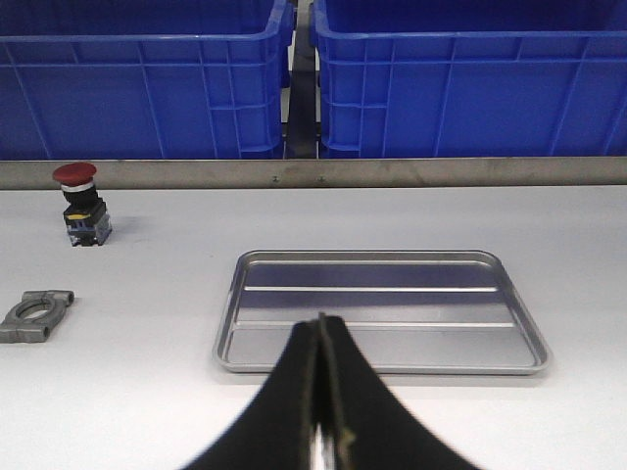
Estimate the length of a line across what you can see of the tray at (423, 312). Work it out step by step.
Physical size: about 23.9 cm
Edge pixels: (224, 312), (527, 312)
Apparent size = 527 - 224 = 303 px
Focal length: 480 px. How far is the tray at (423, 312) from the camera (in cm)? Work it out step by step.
Distance = focal length * physical size / apparent size = 480 * 23.9 / 303 = 37.9 cm
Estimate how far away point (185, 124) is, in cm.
56.8
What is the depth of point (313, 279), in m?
0.43
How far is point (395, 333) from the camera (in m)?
0.37
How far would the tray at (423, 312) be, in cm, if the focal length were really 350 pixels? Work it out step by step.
Distance = focal length * physical size / apparent size = 350 * 23.9 / 303 = 27.6 cm
